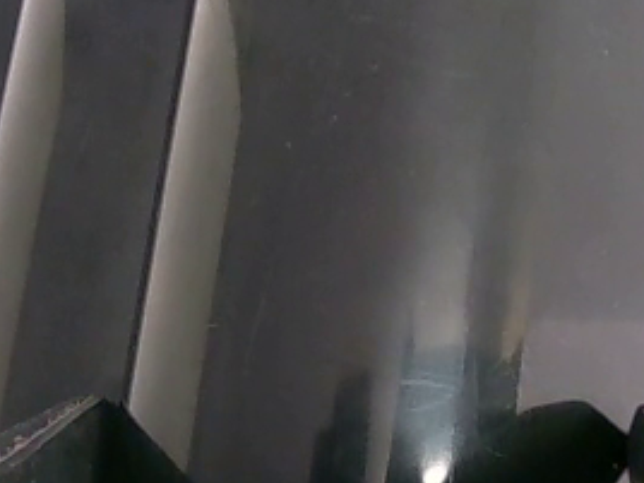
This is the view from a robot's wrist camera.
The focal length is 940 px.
Prompt: Estimate the true distance between the spot at (392, 388) and the spot at (642, 157). Measure in cm. Format: JSON
Response: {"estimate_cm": 6.7}

Prompt: what depth is the spot at (188, 241) at
Measure in cm. Format: JSON
Response: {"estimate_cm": 12.5}

Prompt: Distance of the spot at (436, 255) relative to the spot at (188, 241) in cm? Format: JSON
Response: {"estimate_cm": 3.3}

Prompt: Measure the spot at (186, 87) to the spot at (585, 469), straight line. Measure in cm. Format: JSON
Response: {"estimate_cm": 8.0}

Prompt: Camera distance of the spot at (68, 392) in cm? Format: JSON
Response: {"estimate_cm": 15.7}

Prompt: Say the depth of the spot at (642, 157). Measure in cm. Format: JSON
Response: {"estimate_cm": 15.1}

